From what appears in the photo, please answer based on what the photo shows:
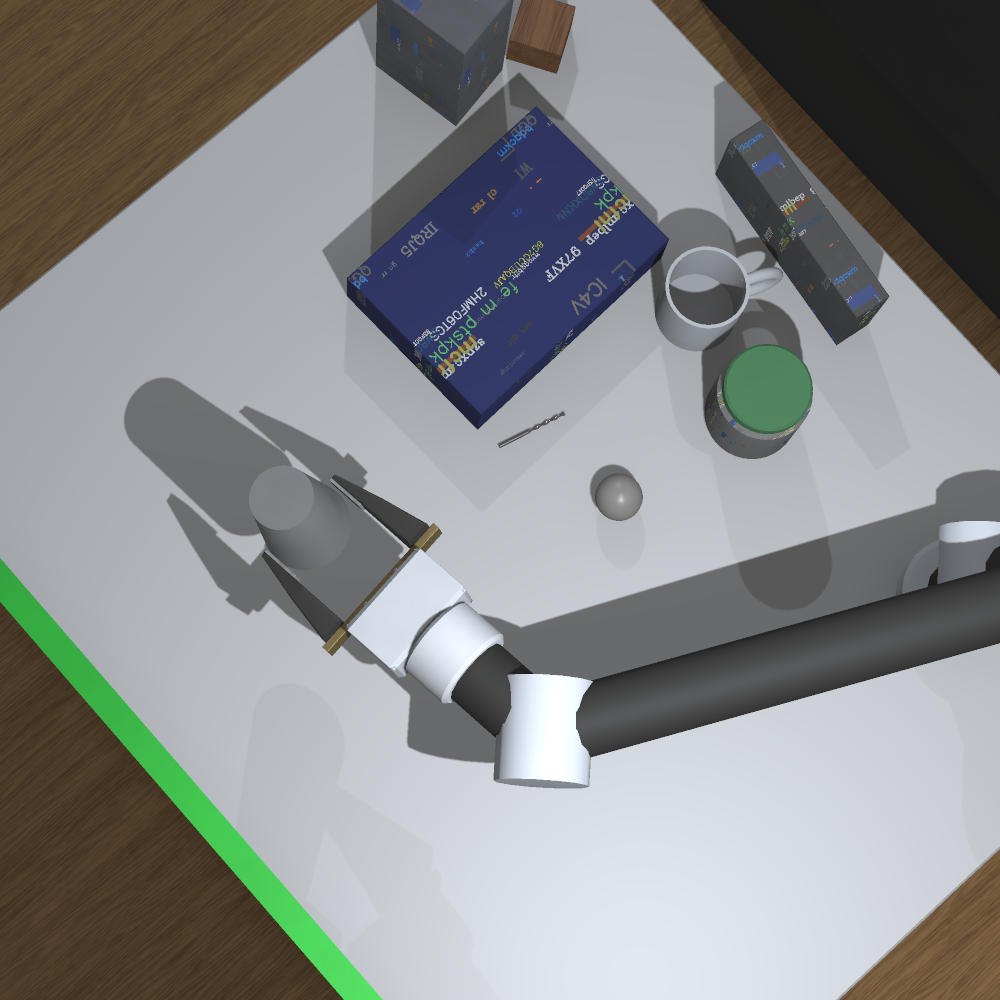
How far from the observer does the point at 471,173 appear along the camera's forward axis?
6.993 feet

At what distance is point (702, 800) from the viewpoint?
210.2 cm

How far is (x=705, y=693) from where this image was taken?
1.878 metres

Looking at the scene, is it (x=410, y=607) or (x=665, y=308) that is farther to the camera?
(x=665, y=308)

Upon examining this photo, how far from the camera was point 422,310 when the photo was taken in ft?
6.911

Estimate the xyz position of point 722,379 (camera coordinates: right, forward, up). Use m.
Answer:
(0.182, 2.082, 0.098)

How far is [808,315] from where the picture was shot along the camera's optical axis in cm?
218.6

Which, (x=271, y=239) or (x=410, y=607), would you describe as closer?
(x=410, y=607)

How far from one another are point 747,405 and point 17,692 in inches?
46.58

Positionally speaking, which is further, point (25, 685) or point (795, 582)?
point (25, 685)

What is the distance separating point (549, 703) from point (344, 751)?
28.1cm

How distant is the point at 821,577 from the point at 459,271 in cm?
39.7

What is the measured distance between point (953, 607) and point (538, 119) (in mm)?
564

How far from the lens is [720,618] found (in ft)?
6.993

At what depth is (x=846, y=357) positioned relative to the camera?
2.180 metres

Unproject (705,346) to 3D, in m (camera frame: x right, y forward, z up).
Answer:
(0.174, 2.160, 0.130)

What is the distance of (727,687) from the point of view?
73.97 inches
